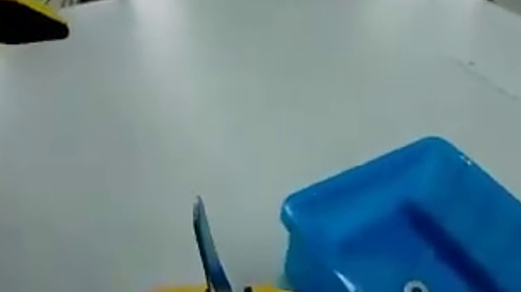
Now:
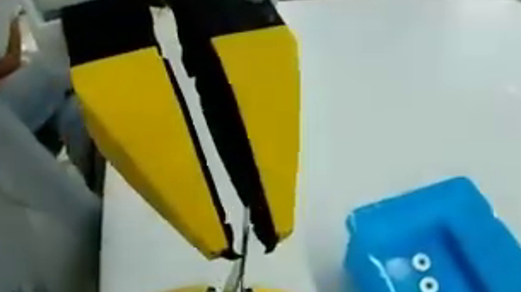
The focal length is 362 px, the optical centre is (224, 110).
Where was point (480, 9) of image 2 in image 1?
out of view
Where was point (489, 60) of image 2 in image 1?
[421, 29]
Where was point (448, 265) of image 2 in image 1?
[433, 257]
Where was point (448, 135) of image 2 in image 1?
[393, 103]
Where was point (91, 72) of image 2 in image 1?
moved
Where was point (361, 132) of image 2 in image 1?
[285, 107]
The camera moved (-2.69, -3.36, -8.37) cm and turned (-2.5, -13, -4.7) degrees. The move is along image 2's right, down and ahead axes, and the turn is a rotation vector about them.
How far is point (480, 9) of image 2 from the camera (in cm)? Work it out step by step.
In image 1: out of view, so can't triangulate
Depth: about 73.7 cm
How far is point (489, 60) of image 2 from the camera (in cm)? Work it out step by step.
In image 1: (421, 29)
Lens distortion: too large to triangulate
Depth: about 51.6 cm
